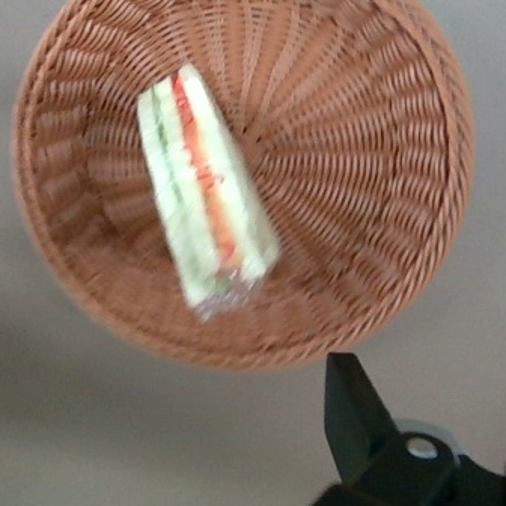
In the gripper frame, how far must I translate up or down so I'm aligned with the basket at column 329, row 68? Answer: Up 8.3 cm.
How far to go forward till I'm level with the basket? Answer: 24.4 cm.
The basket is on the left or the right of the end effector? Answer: Right.
